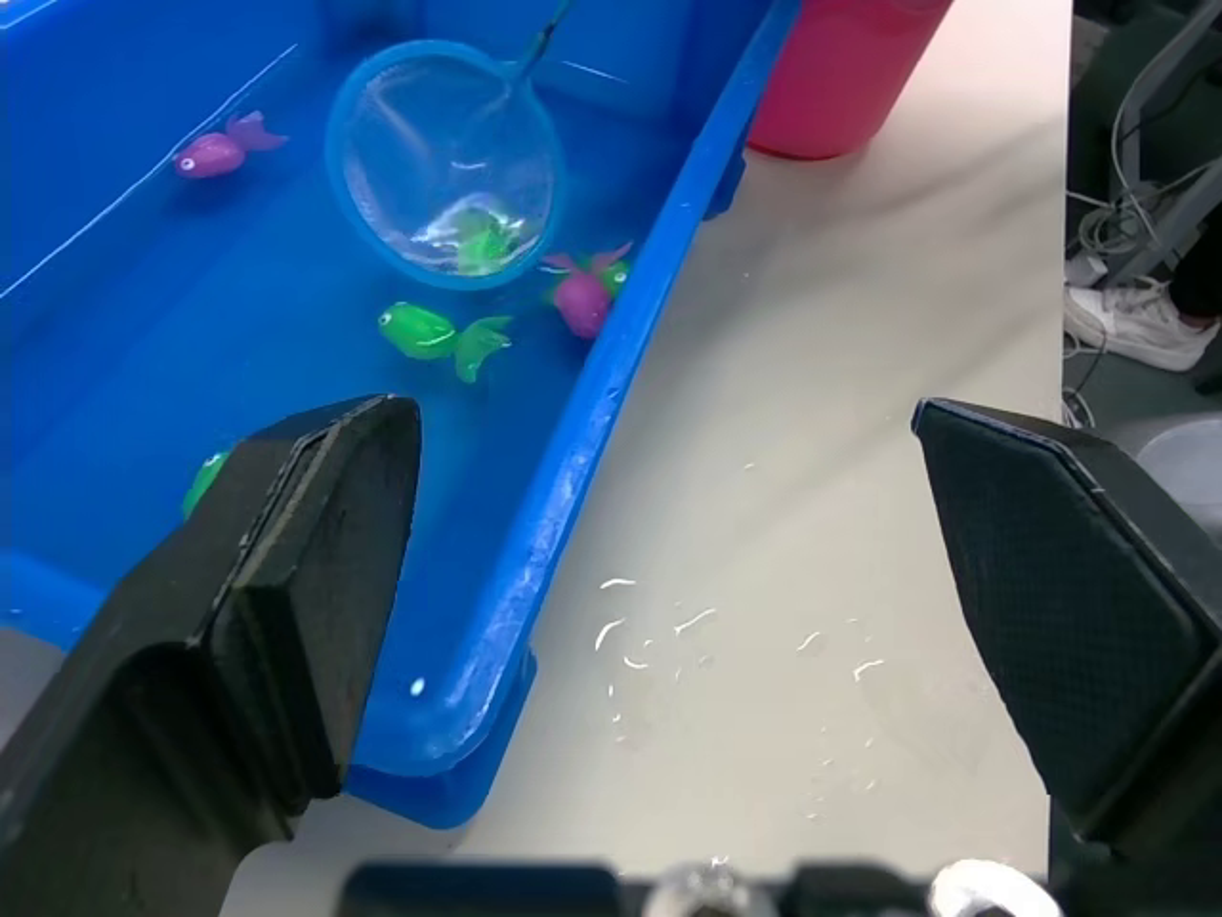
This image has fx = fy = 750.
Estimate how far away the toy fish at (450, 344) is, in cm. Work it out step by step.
Physical span ≈ 3.3 cm
Opposite edges: (384, 335), (493, 351)
Span in the image = √((493 - 384)² + (351 - 335)²) = 110 px
Depth = focal length · physical span / span in the image = 750 · 3.3 / 110 = 22.5 cm
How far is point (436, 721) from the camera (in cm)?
10.4
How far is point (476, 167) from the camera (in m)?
0.226
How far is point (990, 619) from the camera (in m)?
0.082
